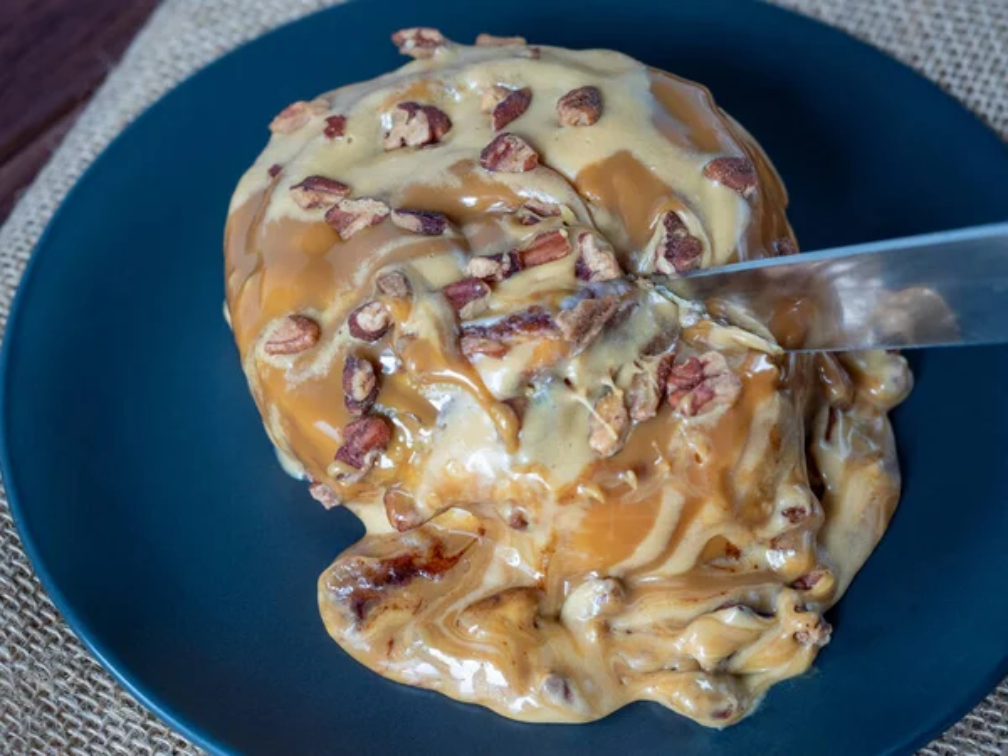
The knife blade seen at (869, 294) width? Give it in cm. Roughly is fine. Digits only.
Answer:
2
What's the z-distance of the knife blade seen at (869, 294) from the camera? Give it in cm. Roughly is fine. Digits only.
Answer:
34
